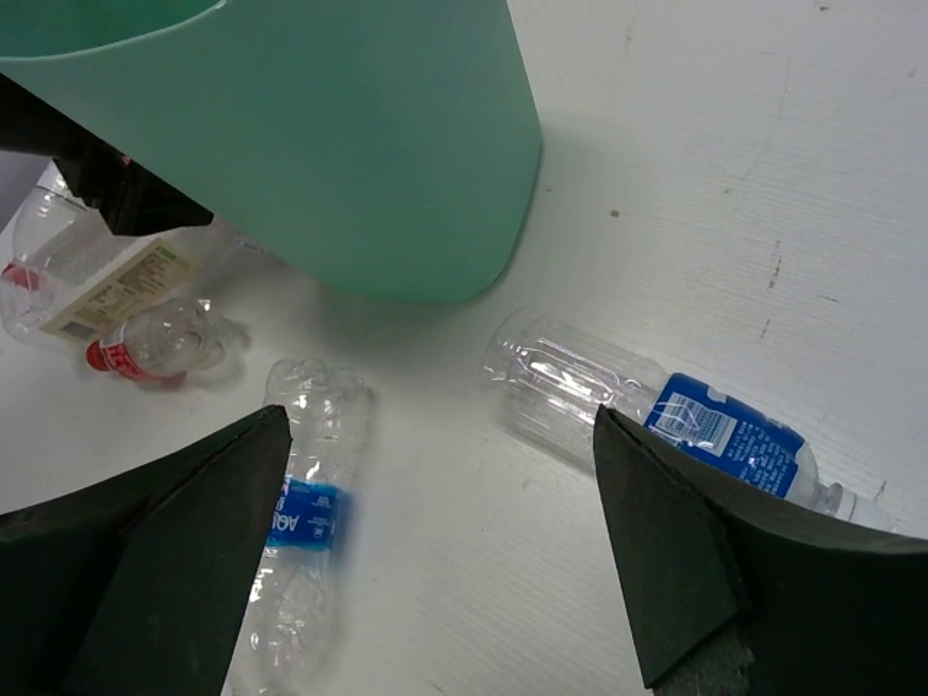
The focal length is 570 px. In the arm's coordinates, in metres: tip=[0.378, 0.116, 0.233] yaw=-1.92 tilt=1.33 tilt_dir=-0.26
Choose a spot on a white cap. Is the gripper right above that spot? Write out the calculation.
White cap: pixel (859, 511)
Spot straight below the gripper: (580, 528)
Error right in the image ≈ 0.136 m
Error up in the image ≈ -0.004 m
Image right, in the arm's axes = (cos(yaw), sin(yaw)) = (cos(-1.92), sin(-1.92)) = (-0.342, -0.940)
Image up, in the arm's axes = (-sin(yaw), cos(yaw)) = (0.940, -0.342)
Move = error right * image right + error up * image up = 0.136 * (-0.342, -0.940) + (-0.004) * (0.940, -0.342) = (-0.050, -0.126) m
Target = tip + move = (0.378, 0.116) + (-0.050, -0.126) = (0.328, -0.010) m
Length of the move = sqrt((-0.050)^2 + (-0.126)^2) = 0.136 m
Lined up (within 0.02 m)? 0.136 >= 0.02, so no
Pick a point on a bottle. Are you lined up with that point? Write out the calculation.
Bottle: pixel (553, 373)
Spot straight below the gripper: (580, 528)
Error right in the image ≈ -0.008 m
Error up in the image ≈ 0.096 m
Image right, in the arm's axes = (cos(yaw), sin(yaw)) = (cos(-1.92), sin(-1.92)) = (-0.342, -0.940)
Image up, in the arm's axes = (-sin(yaw), cos(yaw)) = (0.940, -0.342)
Move = error right * image right + error up * image up = -0.008 * (-0.342, -0.940) + 0.096 * (0.940, -0.342) = (0.093, -0.025) m
Target = tip + move = (0.378, 0.116) + (0.093, -0.025) = (0.471, 0.091) m
Length of the move = sqrt(0.093^2 + (-0.025)^2) = 0.096 m
Lined up (within 0.02 m)? 0.096 >= 0.02, so no
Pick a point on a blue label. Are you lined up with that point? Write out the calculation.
Blue label: pixel (706, 424)
Spot straight below the gripper: (580, 528)
Error right in the image ≈ 0.075 m
Error up in the image ≈ 0.037 m
Image right, in the arm's axes = (cos(yaw), sin(yaw)) = (cos(-1.92), sin(-1.92)) = (-0.342, -0.940)
Image up, in the arm's axes = (-sin(yaw), cos(yaw)) = (0.940, -0.342)
Move = error right * image right + error up * image up = 0.075 * (-0.342, -0.940) + 0.037 * (0.940, -0.342) = (0.009, -0.083) m
Target = tip + move = (0.378, 0.116) + (0.009, -0.083) = (0.387, 0.033) m
Length of the move = sqrt(0.009^2 + (-0.083)^2) = 0.083 m
Lined up (within 0.02 m)? 0.083 >= 0.02, so no
